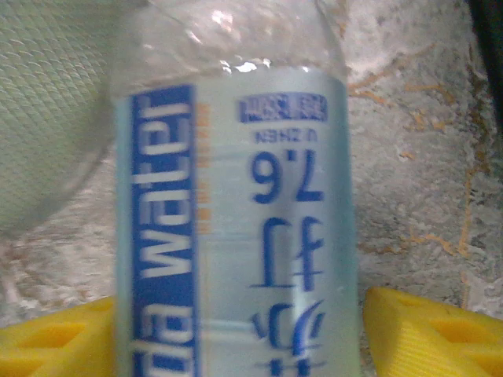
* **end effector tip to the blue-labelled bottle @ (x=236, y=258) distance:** 4.3 cm
